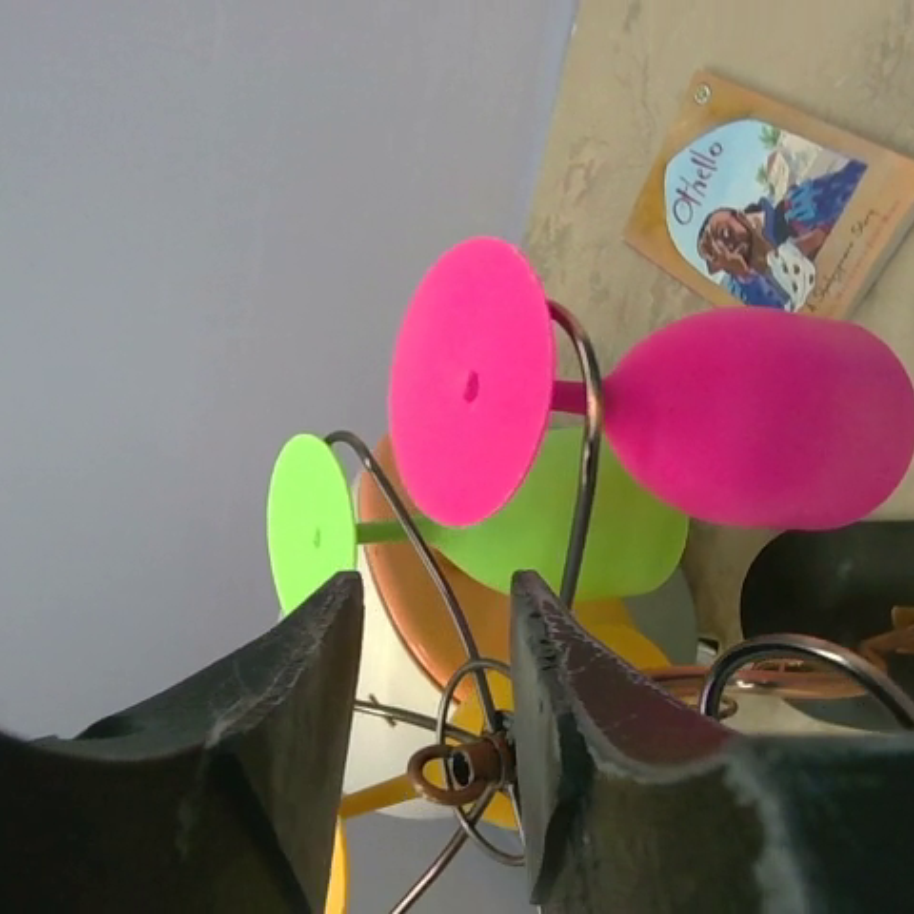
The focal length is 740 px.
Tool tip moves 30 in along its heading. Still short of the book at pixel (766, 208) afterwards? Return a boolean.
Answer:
False
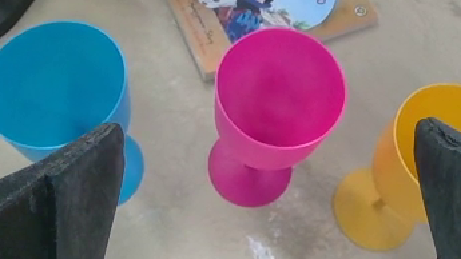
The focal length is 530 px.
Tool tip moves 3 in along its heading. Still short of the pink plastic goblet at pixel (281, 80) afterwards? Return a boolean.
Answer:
True
